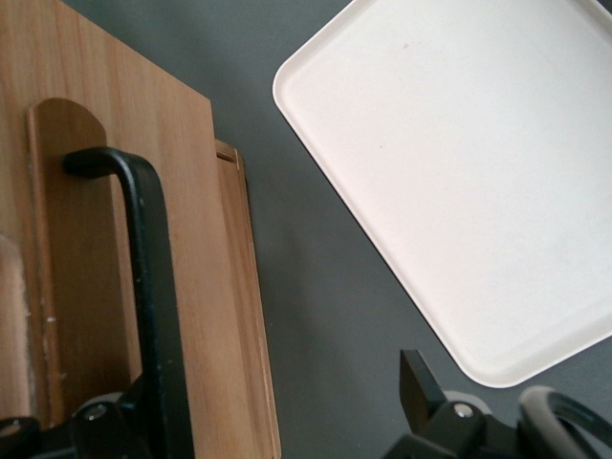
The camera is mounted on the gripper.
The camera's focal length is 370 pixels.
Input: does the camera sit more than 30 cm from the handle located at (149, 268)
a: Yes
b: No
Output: b: No
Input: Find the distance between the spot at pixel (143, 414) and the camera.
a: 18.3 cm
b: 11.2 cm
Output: b: 11.2 cm
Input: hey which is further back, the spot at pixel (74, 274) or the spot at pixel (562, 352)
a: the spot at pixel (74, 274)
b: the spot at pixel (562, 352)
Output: b: the spot at pixel (562, 352)
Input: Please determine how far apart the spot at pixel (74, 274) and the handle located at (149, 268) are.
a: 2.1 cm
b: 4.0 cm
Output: b: 4.0 cm
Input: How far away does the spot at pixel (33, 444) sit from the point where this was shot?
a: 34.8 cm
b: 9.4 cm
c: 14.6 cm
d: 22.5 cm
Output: b: 9.4 cm
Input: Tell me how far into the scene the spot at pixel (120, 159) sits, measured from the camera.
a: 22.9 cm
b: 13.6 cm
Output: b: 13.6 cm
